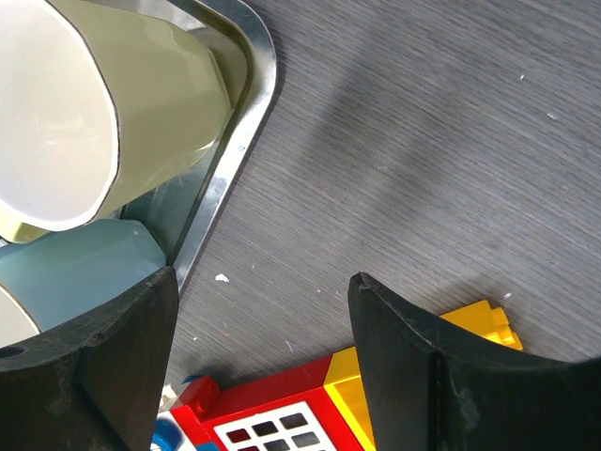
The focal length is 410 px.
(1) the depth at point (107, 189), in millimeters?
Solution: around 135mm
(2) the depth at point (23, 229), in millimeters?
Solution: around 175mm
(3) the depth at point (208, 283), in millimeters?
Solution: around 281mm
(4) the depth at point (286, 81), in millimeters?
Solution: around 217mm
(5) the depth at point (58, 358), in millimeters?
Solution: around 67mm
